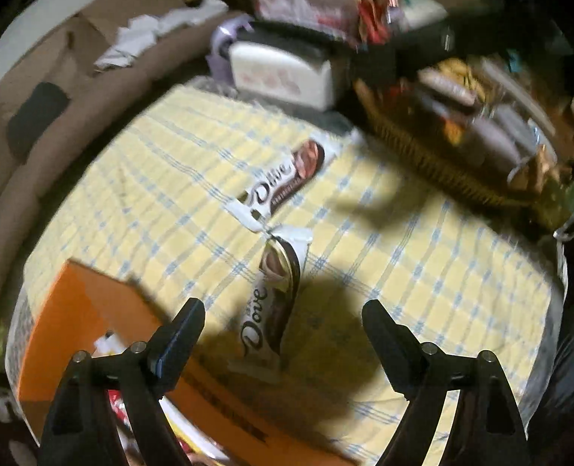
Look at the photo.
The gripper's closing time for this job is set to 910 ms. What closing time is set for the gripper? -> The gripper's closing time is set to 910 ms.
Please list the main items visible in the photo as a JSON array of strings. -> ["wrapped bars", "checked cloth", "orange-brown box", "basket", "sofa", "black gripper fingers"]
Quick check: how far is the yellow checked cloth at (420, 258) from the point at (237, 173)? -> 229 mm.
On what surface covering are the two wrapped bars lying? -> On a yellow checked cloth
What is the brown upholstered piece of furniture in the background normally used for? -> Sitting on
